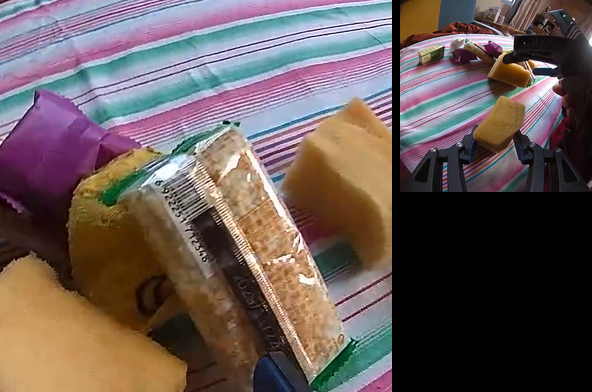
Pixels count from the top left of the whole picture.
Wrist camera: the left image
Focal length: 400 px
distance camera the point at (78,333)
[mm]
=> 117 mm from the camera.
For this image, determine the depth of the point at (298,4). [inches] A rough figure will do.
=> Approximately 12 in.
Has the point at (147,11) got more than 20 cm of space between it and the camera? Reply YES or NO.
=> YES
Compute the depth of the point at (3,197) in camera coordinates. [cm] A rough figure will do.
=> It's about 15 cm away.
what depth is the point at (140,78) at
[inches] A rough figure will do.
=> About 10 in.
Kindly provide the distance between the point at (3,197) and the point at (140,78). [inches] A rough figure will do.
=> The distance is about 5 in.
